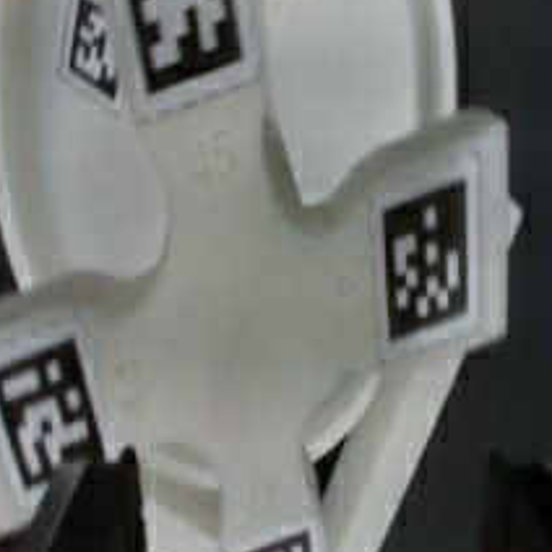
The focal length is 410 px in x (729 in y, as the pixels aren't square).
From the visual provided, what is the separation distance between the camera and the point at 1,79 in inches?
6.48

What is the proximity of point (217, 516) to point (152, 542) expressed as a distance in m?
0.033

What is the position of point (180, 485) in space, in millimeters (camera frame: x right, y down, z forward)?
(-50, 62, 219)

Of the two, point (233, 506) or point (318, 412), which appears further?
point (318, 412)

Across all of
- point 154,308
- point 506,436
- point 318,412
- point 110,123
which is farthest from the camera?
point 506,436

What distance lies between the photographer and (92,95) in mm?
182

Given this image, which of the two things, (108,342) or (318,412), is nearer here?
(108,342)

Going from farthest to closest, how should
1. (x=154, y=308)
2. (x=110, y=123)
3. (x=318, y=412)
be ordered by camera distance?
1. (x=318, y=412)
2. (x=110, y=123)
3. (x=154, y=308)

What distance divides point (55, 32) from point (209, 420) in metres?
0.132

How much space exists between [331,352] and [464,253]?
0.110 feet

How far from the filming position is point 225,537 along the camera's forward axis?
0.350 ft

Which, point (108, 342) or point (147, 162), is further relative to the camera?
point (147, 162)

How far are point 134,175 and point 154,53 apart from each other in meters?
0.120

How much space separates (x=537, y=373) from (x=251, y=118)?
0.231 meters

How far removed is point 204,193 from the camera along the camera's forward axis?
86mm

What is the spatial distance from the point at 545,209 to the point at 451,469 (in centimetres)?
10.0

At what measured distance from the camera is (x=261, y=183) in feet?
0.285

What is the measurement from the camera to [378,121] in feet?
0.643

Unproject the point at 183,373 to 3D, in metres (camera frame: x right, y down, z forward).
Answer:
(-0.021, 0.013, 0.095)

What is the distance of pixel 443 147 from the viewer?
0.092m

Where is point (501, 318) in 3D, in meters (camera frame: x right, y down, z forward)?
(0.055, 0.006, 0.100)

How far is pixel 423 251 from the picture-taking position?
0.094 m

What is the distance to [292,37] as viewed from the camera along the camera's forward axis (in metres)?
0.184
